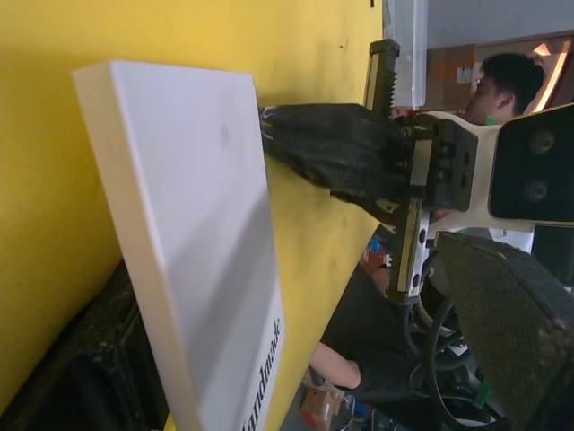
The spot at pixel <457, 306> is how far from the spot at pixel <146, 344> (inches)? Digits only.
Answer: 2.9
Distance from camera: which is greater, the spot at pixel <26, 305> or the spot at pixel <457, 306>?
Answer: spot at pixel <457, 306>
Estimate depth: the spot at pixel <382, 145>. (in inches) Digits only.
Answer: 5.3
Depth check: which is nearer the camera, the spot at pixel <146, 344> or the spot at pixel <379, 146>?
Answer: spot at pixel <146, 344>
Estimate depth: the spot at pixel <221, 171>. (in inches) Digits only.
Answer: 2.8
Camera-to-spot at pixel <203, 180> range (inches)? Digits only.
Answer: 2.5
